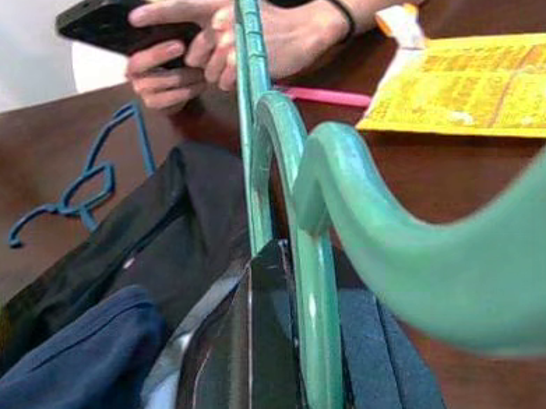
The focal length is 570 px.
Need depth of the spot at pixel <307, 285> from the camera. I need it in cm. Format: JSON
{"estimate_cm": 7.4}
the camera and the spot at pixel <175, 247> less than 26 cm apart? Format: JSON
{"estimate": false}
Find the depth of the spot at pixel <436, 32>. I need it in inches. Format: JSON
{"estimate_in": 19.7}
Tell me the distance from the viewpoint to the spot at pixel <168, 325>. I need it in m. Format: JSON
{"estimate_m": 0.345}
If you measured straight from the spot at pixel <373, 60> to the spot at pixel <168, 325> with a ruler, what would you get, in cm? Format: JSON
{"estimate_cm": 30.9}
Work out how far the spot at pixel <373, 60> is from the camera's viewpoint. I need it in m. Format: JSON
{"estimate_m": 0.517}
